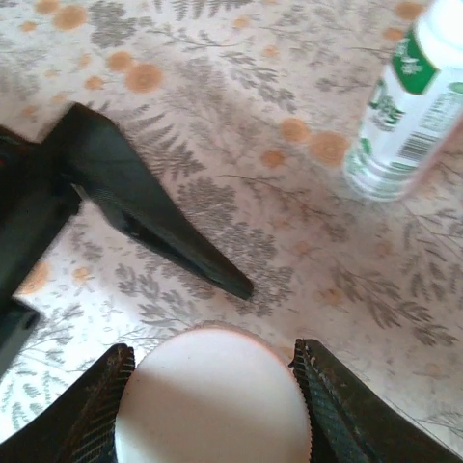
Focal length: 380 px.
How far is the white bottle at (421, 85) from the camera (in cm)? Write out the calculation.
Real size ≈ 5.5 cm
Endpoints: (390, 61), (462, 117)
Size in pixels = √((462 - 390)² + (117 - 61)²) = 91 px
Depth = focal length · real size / size in pixels = 380 · 5.5 / 91 = 23.0 cm
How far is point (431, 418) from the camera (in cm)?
26.7
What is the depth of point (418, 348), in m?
0.285
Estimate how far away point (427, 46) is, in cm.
19.8
